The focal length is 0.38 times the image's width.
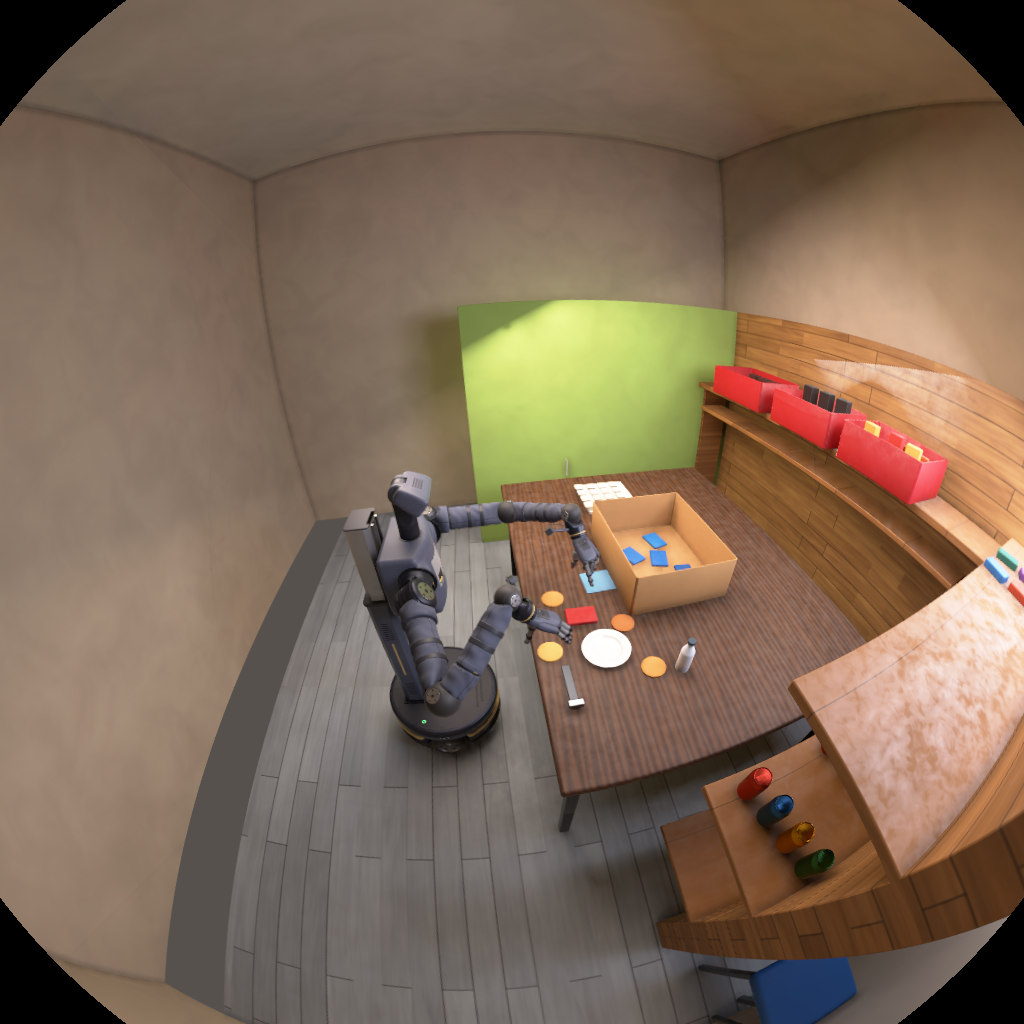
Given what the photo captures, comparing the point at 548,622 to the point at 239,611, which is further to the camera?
the point at 239,611

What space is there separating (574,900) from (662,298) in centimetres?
413.4

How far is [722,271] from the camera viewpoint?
9.186ft

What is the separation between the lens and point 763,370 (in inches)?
89.03

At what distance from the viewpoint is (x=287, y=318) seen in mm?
2654

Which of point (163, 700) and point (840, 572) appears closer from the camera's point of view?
point (163, 700)

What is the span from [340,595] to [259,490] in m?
1.067

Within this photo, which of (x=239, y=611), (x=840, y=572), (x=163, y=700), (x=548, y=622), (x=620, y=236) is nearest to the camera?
(x=548, y=622)

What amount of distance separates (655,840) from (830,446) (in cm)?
200.7

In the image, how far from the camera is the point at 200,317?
5.699 feet

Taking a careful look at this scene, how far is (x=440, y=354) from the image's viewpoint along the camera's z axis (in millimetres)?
3029

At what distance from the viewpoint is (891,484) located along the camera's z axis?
105.1 cm

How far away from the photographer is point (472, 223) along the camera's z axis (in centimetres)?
248.8

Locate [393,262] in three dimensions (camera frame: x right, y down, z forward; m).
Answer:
(-0.959, -2.019, 2.576)

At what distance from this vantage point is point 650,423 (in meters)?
2.803

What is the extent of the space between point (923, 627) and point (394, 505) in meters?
1.447

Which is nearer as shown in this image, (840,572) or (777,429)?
(840,572)

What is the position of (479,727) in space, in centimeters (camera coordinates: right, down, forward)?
(-15.0, 99.2, 158.6)

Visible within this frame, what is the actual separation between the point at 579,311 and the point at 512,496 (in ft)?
4.375

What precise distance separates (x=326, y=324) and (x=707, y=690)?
353.6 centimetres

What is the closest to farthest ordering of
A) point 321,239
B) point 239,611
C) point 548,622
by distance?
1. point 548,622
2. point 239,611
3. point 321,239

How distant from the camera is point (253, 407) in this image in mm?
2531

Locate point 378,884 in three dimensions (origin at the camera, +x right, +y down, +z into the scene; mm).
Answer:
(-561, 1567, 1014)
